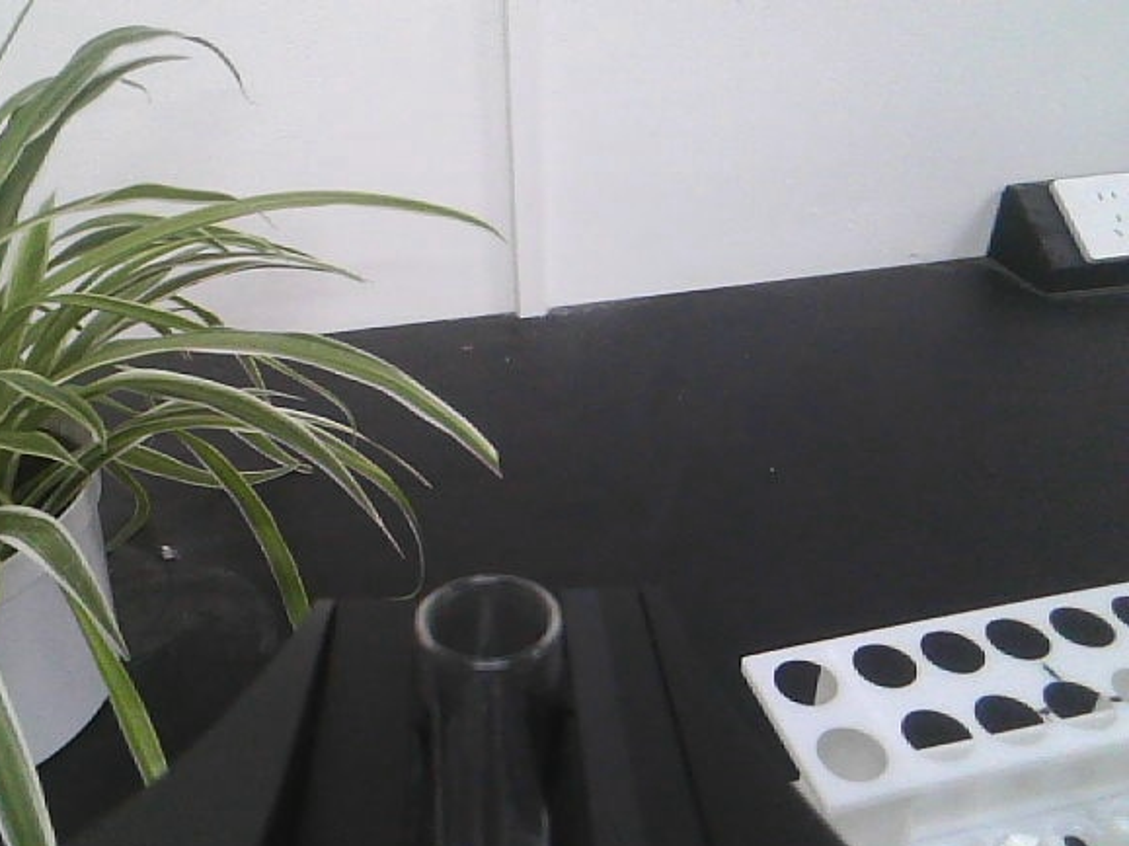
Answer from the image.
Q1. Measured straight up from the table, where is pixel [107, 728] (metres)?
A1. 0.000

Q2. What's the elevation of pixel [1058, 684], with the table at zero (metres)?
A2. 0.096

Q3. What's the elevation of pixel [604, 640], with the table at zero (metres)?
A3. 0.308

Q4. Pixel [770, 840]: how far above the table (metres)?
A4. 0.317

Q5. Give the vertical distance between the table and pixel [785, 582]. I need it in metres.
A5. 0.000

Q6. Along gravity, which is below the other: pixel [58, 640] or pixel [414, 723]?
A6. pixel [58, 640]

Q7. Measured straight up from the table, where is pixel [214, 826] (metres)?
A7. 0.321

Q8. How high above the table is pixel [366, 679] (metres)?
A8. 0.308

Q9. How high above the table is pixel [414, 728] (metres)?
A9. 0.311

